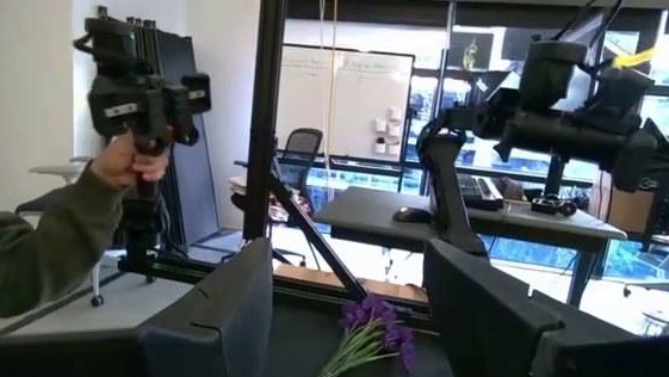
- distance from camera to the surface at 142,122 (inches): 18
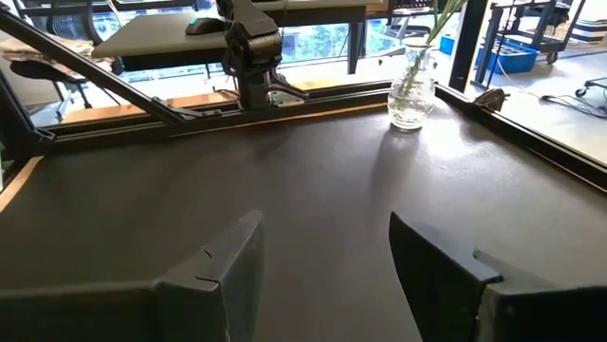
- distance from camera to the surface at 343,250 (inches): 12
